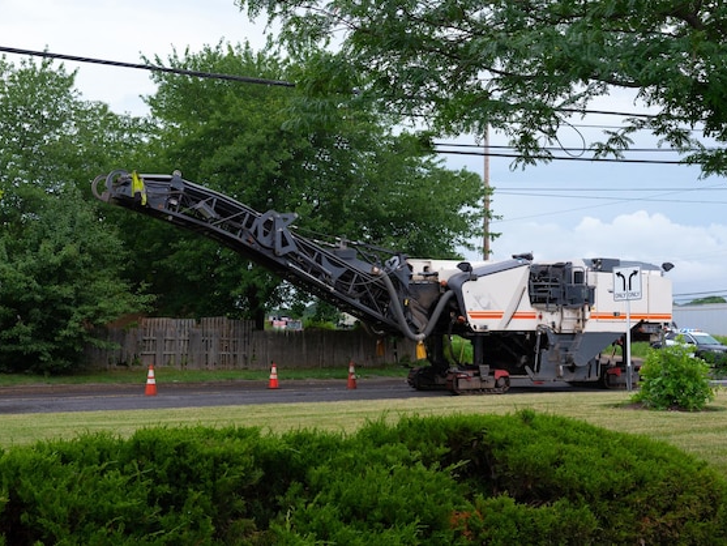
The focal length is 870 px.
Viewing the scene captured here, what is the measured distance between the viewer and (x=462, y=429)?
5.02 meters

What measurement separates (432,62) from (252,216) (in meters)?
12.5

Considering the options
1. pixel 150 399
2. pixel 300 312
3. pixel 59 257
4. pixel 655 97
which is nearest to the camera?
pixel 655 97

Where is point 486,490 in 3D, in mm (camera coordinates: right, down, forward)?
(676, 1198, 4821)

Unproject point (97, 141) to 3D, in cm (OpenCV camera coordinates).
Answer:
(-960, -473, 3145)

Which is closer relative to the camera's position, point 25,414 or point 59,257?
point 25,414

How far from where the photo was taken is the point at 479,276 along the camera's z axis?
18.5m

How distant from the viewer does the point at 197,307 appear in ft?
97.7

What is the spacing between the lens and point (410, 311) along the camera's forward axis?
19.0 metres

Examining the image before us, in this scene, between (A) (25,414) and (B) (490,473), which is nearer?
(B) (490,473)

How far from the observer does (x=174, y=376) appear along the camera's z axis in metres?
26.0

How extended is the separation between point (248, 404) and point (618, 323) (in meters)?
8.70

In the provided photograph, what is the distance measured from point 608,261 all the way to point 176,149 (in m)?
14.5

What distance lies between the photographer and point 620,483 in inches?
177

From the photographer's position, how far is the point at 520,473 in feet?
15.2

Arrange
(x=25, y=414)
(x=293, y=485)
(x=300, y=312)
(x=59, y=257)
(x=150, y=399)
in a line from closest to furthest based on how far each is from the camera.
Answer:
(x=293, y=485), (x=25, y=414), (x=150, y=399), (x=59, y=257), (x=300, y=312)

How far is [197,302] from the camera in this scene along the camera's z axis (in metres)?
29.8

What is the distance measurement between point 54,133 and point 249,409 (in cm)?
1915

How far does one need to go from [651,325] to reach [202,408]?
1093 cm

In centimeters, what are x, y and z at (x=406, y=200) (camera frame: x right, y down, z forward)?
(141, -237, 2862)

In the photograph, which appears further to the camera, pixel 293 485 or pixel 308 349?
pixel 308 349

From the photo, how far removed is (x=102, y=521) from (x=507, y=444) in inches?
88.1

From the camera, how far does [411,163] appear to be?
29949 mm
